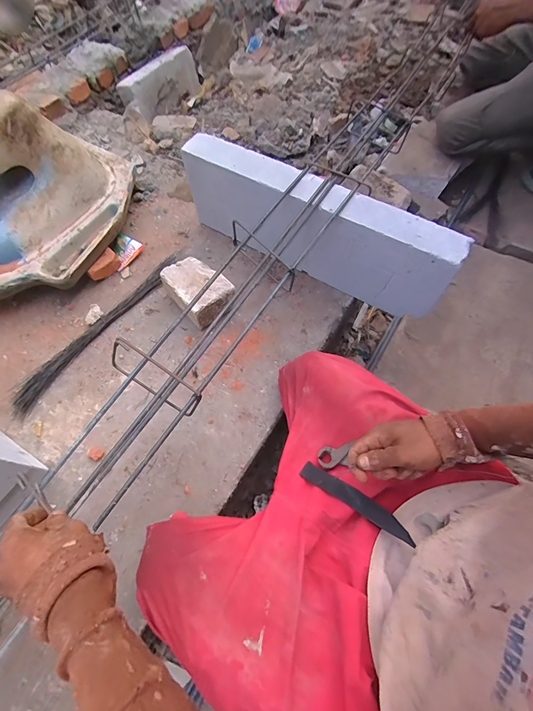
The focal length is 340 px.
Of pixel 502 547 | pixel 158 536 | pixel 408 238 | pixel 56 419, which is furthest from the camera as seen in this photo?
pixel 56 419

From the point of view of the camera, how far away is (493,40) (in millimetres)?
1027

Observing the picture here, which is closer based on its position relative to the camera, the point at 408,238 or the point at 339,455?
the point at 339,455

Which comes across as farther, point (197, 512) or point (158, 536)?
point (197, 512)

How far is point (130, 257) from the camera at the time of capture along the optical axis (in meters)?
0.833

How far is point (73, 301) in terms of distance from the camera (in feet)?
2.608

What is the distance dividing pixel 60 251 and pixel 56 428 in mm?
387

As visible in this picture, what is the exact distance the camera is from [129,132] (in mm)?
1075

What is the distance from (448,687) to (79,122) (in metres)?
1.533

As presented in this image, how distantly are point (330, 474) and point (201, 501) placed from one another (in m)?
0.243

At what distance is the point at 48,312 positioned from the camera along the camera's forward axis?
2.560ft

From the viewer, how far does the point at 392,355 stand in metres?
0.879

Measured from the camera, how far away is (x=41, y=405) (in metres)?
0.681

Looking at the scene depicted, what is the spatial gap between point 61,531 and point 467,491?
0.462 metres

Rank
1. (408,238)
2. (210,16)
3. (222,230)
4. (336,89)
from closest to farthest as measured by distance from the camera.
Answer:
(408,238) < (222,230) < (336,89) < (210,16)

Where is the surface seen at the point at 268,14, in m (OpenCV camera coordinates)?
(0.011, -1.635, 1.622)

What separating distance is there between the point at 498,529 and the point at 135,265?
0.842 metres

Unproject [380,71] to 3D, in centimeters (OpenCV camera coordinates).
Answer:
(40.8, -101.9, 121.5)

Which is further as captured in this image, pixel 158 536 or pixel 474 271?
pixel 474 271

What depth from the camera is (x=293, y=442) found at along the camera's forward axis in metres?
0.532

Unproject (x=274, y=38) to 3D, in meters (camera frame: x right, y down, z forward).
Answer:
(0.036, -1.342, 1.433)

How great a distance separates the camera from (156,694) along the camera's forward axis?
262mm

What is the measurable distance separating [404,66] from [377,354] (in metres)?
1.076
